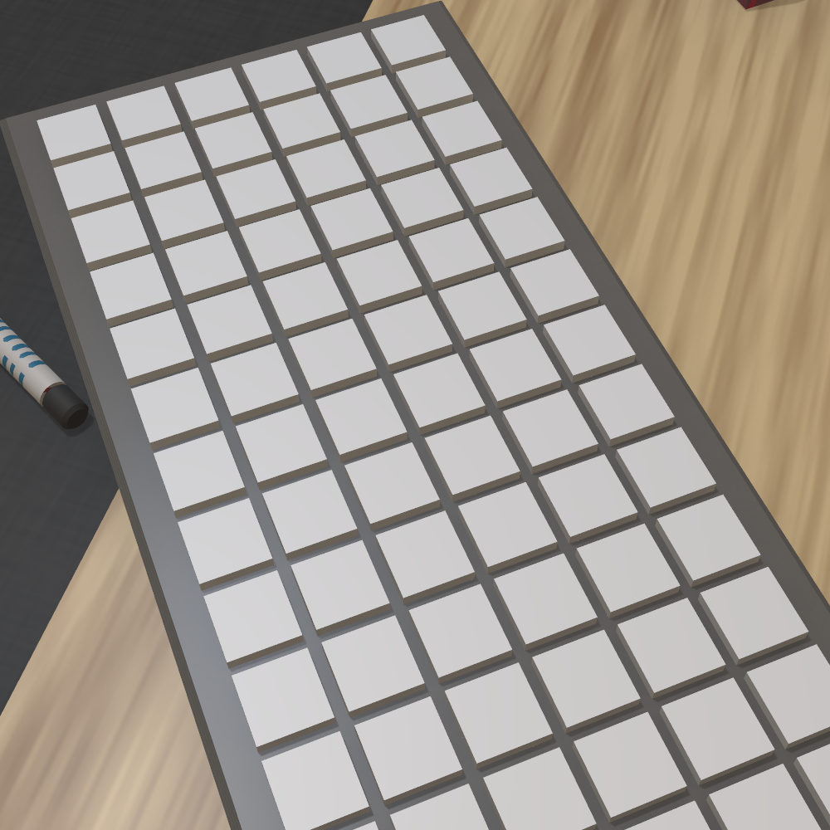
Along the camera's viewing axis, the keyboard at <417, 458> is 30 cm out.
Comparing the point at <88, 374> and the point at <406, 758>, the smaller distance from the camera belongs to the point at <406, 758>.
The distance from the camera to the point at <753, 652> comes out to 27 cm.
